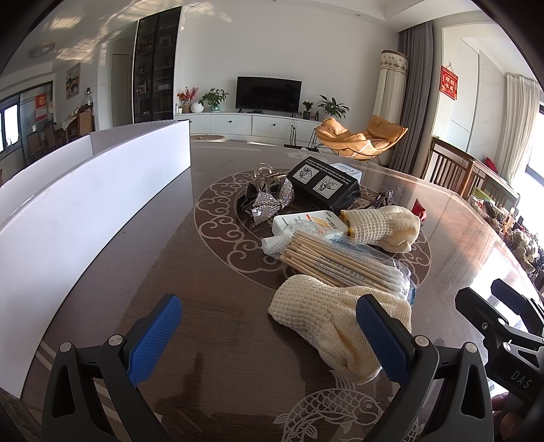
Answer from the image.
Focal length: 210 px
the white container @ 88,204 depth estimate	0.156 m
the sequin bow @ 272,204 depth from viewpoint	0.256 m
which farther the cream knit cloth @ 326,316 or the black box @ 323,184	the black box
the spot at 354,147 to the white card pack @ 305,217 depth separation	1.335 m
